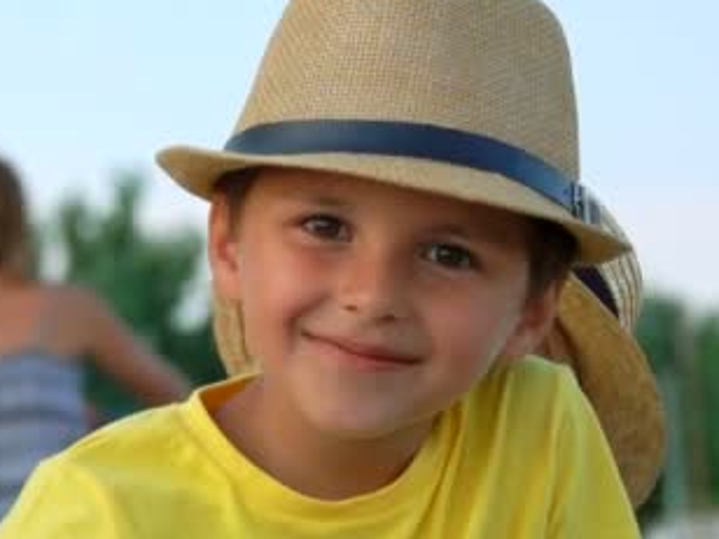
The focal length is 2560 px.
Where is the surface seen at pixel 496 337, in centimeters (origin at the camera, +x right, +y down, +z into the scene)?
(13, 7, 252)

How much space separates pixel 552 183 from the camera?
8.38 ft

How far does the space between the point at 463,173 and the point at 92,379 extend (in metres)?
36.8

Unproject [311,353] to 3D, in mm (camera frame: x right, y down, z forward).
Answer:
(-46, 81, 2472)

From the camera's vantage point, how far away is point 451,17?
256 cm

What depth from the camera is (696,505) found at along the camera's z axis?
53804mm

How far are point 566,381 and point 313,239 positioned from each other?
454 mm

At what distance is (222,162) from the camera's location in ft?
8.27

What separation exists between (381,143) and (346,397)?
25 centimetres

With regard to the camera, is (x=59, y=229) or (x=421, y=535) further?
(x=59, y=229)

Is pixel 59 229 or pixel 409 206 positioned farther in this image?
pixel 59 229

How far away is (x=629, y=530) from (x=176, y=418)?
0.54 metres

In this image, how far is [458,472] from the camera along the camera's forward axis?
104 inches

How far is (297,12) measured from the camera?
8.69 feet

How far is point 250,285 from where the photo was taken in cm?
256

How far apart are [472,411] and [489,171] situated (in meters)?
0.34

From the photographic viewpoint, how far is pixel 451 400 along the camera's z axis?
2523 mm

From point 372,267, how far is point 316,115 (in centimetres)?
18

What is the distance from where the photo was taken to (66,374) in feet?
21.5

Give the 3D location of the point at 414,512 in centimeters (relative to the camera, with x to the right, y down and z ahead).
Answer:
(6, 25, 259)
